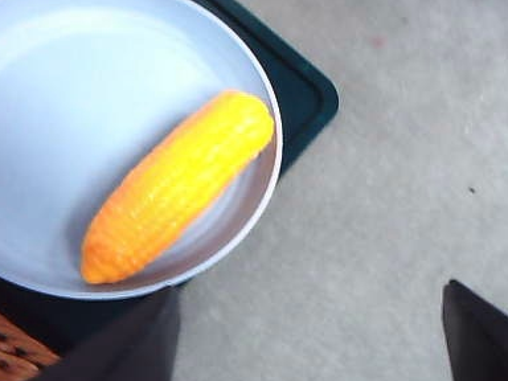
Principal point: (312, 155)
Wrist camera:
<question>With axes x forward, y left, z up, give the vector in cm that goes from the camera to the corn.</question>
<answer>32.7, 7.6, -1.7</answer>
